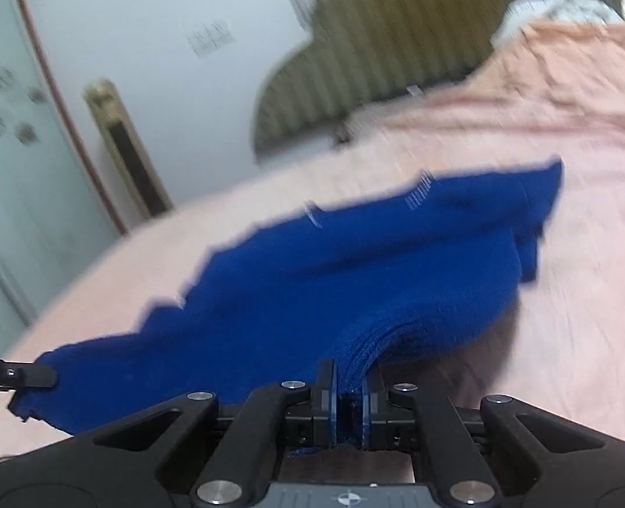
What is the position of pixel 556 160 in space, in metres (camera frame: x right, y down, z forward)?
(0.263, -0.105, 0.408)

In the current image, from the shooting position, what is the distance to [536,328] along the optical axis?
25.4cm

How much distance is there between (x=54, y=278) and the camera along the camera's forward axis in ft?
4.43

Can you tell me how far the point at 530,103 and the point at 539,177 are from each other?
293 mm

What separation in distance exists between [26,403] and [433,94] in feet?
5.03

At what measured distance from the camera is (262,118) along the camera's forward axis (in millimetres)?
1699

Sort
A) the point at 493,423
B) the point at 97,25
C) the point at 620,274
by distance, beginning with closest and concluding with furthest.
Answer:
the point at 493,423
the point at 620,274
the point at 97,25

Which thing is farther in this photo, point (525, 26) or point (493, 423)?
point (525, 26)

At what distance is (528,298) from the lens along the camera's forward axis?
0.28m

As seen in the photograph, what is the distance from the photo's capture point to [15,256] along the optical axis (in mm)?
1192

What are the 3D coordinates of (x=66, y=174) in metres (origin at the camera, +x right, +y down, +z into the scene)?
(-1.066, -0.347, 1.621)

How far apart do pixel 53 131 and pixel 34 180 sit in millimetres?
334

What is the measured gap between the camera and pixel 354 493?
56 millimetres

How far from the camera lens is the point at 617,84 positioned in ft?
1.78

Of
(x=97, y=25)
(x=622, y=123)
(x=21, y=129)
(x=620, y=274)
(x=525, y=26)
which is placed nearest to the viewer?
(x=620, y=274)

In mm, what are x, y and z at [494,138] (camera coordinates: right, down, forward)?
(272, -177, 594)

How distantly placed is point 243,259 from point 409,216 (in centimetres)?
22.4

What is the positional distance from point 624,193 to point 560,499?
395 millimetres

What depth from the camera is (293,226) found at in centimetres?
59.7

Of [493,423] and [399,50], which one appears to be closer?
[493,423]

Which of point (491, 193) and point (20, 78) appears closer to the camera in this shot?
point (491, 193)

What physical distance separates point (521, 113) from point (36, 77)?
1.93m

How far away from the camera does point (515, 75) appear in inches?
29.77
